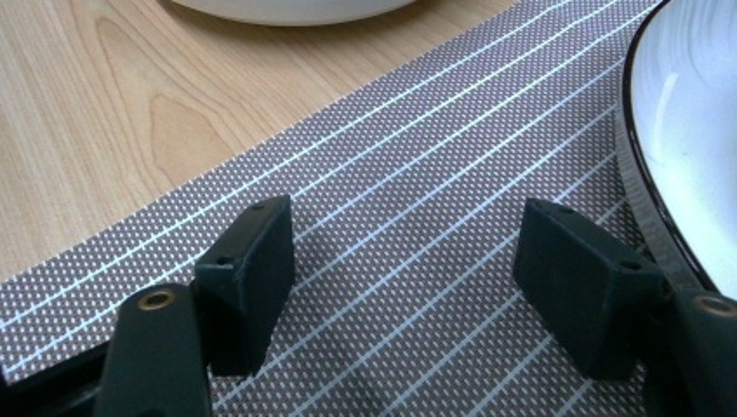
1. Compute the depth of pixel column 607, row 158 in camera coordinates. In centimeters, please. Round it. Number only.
13
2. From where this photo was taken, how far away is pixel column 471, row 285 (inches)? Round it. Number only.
4
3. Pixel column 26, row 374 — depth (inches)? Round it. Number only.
4
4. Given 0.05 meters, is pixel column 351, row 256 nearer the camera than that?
no
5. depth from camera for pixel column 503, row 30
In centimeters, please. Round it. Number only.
16
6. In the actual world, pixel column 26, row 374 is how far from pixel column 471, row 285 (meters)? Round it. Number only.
0.11
